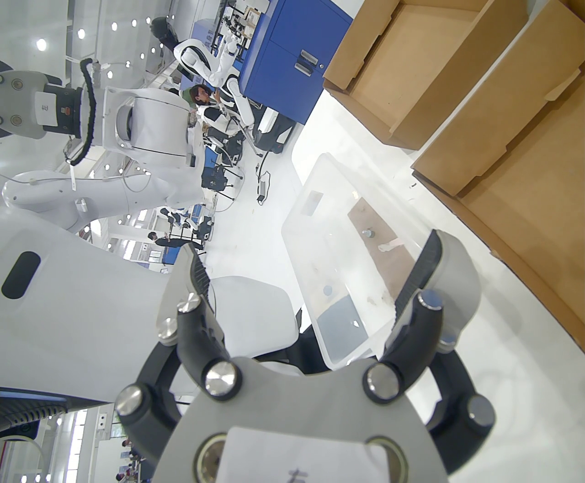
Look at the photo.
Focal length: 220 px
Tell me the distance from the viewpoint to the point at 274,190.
Maybe 266.3 cm.
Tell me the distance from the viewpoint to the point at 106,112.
Maybe 24.8 cm.
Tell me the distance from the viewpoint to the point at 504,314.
Maybe 21.8 cm.
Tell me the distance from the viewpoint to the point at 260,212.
Maybe 290.2 cm.
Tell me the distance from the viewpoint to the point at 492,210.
Maybe 24.1 cm.
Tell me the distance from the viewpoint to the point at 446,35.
Maybe 32.6 cm.
